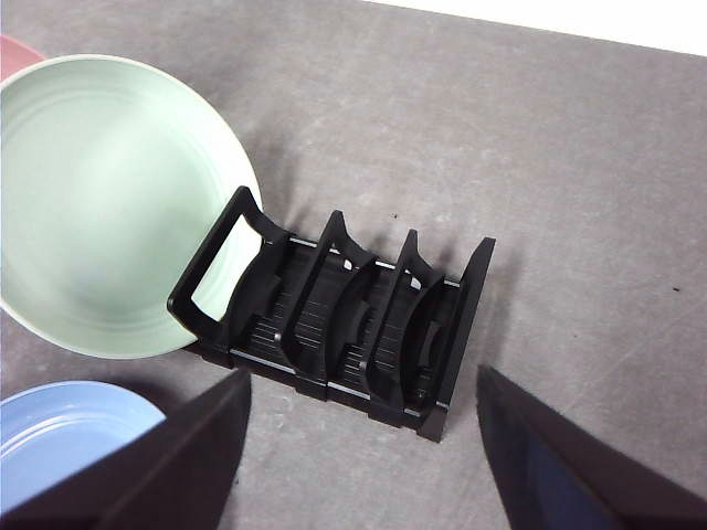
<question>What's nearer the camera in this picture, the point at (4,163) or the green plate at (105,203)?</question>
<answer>The point at (4,163)</answer>
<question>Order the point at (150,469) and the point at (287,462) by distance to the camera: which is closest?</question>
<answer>The point at (150,469)</answer>
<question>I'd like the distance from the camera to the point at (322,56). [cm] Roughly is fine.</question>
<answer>56 cm</answer>
